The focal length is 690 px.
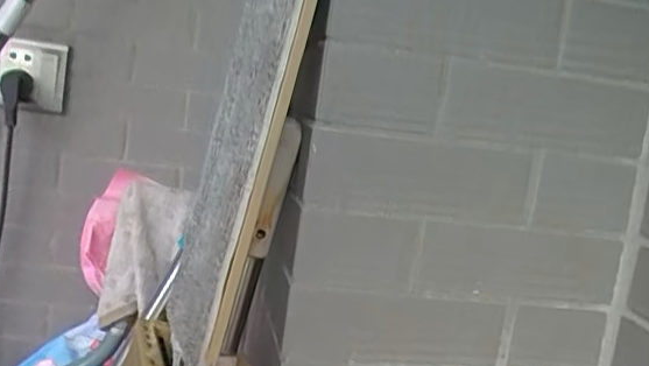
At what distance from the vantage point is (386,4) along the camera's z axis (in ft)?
1.19

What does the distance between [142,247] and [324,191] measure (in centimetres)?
22.9

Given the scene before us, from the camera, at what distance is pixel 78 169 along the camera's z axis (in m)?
0.83

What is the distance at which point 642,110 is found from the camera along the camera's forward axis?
0.44 meters

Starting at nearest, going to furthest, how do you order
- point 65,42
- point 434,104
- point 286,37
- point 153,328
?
point 286,37 → point 434,104 → point 153,328 → point 65,42

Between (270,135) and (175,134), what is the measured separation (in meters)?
0.46

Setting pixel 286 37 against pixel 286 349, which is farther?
pixel 286 349

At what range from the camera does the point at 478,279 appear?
44.7 centimetres

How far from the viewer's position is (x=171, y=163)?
83.8 cm

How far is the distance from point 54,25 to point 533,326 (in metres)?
0.63

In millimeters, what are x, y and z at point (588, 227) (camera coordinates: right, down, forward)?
(172, 29, 452)

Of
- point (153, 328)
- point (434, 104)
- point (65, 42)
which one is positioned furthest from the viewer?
point (65, 42)

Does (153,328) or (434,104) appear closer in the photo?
(434,104)

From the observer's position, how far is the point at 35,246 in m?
0.83

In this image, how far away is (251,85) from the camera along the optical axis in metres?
0.42

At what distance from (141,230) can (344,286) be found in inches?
8.98

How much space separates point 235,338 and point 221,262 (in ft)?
0.28

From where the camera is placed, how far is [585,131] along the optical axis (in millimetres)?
445

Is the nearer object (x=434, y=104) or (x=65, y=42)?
(x=434, y=104)

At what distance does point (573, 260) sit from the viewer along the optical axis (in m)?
0.46

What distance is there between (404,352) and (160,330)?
7.03 inches

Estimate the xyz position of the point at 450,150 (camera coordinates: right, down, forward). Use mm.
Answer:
(75, -19, 409)

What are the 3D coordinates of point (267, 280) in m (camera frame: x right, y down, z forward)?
(-0.043, 0.074, 0.521)
